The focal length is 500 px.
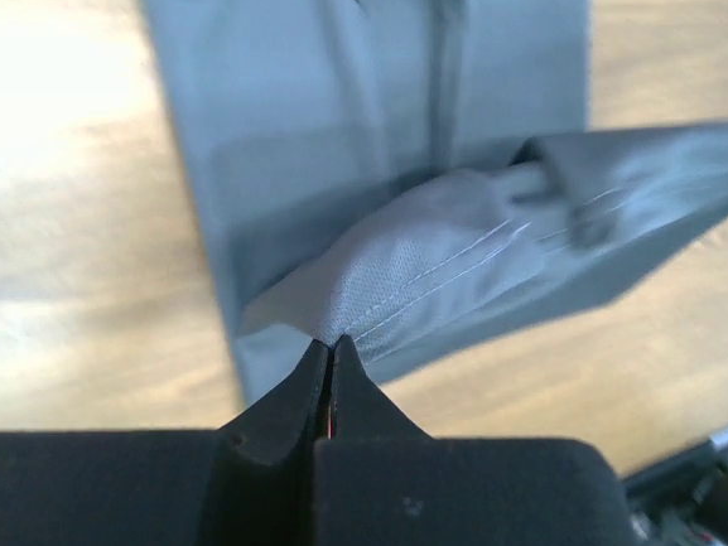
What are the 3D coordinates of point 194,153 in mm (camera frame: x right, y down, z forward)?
(-72, -51, 208)

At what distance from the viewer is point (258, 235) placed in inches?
8.97

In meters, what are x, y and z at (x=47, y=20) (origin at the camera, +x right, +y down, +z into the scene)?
(-0.116, -0.092, 0.179)

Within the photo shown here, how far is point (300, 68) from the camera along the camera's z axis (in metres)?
0.217

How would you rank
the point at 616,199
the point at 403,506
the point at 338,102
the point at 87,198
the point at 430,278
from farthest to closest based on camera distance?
the point at 338,102
the point at 87,198
the point at 616,199
the point at 430,278
the point at 403,506

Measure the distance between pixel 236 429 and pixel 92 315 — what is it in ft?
0.531

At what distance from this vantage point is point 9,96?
18.0 cm

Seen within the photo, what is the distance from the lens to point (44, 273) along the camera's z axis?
0.198 metres

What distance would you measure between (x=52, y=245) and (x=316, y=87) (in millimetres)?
130

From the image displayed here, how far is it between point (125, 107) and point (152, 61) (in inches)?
0.84

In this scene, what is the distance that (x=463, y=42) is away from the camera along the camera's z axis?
24.2 centimetres

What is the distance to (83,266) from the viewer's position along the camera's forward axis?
8.01 inches

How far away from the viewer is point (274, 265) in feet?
0.765

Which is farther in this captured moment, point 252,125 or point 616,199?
point 252,125

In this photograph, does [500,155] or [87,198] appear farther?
[500,155]

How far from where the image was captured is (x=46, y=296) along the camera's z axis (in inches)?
7.90

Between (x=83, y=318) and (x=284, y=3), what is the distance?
15.9cm

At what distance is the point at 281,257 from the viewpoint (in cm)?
23.4

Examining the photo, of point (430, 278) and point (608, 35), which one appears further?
point (608, 35)

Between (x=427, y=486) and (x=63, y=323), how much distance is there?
0.718 ft

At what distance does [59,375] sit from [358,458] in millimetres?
224

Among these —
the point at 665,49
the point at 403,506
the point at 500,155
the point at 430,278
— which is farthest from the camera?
the point at 665,49

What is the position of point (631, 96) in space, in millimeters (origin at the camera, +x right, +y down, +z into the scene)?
(158, -104, 295)
